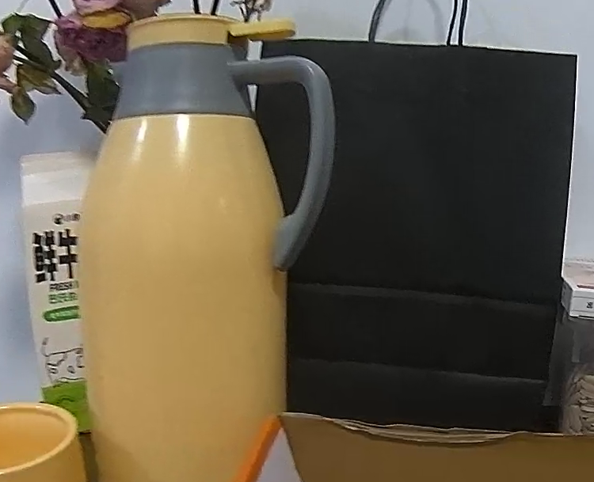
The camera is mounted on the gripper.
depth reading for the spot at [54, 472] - 0.28 m
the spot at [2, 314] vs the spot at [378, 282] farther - the spot at [2, 314]
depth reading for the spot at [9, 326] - 0.66 m
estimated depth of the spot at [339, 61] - 0.46 m
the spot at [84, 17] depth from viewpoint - 0.38 m
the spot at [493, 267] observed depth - 0.44 m
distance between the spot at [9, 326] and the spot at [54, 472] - 0.44 m
